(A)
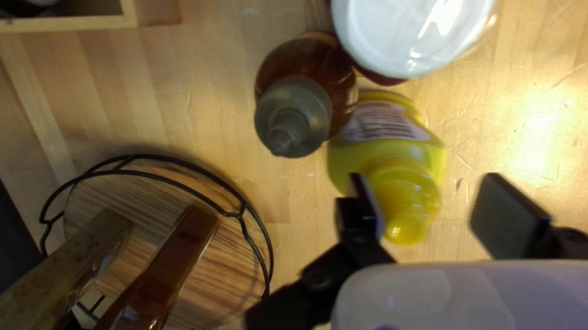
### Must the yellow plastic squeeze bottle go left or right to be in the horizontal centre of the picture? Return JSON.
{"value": "left"}

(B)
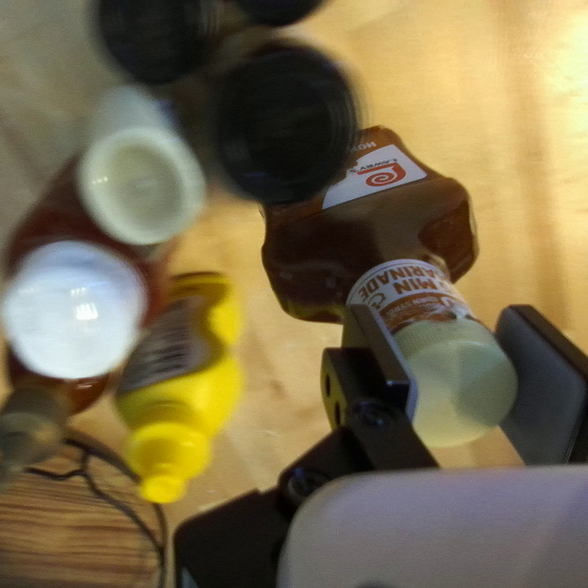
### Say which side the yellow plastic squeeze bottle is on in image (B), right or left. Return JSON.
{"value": "left"}

